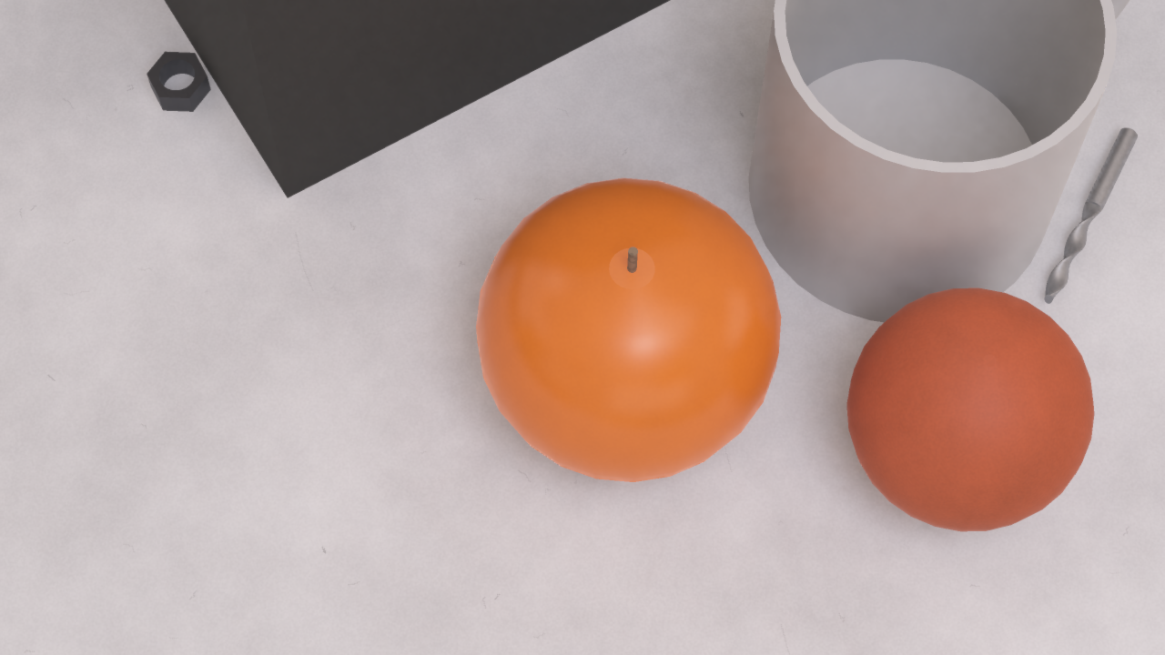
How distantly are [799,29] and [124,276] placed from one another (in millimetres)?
211

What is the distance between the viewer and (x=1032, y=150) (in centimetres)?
60.8

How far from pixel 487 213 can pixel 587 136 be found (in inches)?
1.58

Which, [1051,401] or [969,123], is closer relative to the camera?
[1051,401]

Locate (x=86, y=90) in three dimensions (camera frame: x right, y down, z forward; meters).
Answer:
(-0.152, -0.073, 0.722)

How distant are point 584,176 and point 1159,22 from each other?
7.39 inches

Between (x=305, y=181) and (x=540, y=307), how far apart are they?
0.121 meters

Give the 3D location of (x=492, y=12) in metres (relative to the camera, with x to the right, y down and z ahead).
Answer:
(-0.026, -0.091, 0.682)

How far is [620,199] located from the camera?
627mm

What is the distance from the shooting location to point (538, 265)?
24.40 inches

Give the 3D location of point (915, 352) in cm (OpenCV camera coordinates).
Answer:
(8.8, 0.7, 62.1)

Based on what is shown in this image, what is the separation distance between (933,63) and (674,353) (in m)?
0.166

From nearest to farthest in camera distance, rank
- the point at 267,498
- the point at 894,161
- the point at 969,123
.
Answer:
the point at 894,161, the point at 267,498, the point at 969,123

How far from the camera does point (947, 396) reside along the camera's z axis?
61.3 cm

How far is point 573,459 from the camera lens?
24.86 inches

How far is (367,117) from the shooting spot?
0.693m

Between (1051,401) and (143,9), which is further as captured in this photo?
(143,9)

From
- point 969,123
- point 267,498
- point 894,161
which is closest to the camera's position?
point 894,161

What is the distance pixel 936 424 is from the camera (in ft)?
2.014

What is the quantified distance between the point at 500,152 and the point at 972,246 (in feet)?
0.497

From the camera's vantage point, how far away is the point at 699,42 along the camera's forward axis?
731 mm

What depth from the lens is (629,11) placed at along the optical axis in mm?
728

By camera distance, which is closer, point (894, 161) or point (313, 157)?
point (894, 161)
